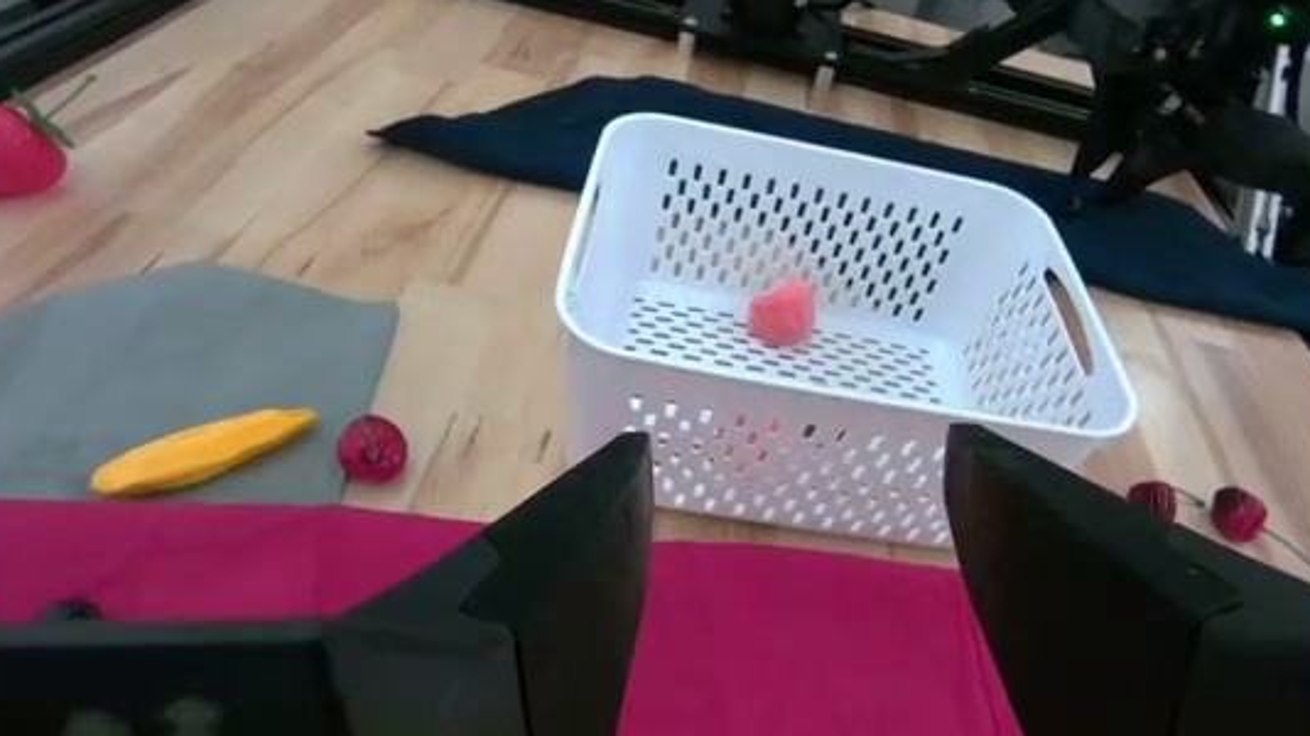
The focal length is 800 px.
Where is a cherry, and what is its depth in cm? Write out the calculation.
Pixel: (371, 447)
Edges: (347, 425), (399, 477)
Size in pixels = sqrt((399 - 347)**2 + (477 - 425)**2) = 74 px
Physical size ~ 2.6 cm
Depth = focal length * physical size / size in pixels = 800 * 2.6 / 74 = 28.1 cm
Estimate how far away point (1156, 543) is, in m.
0.07
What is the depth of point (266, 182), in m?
0.39
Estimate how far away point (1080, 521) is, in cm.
7.5
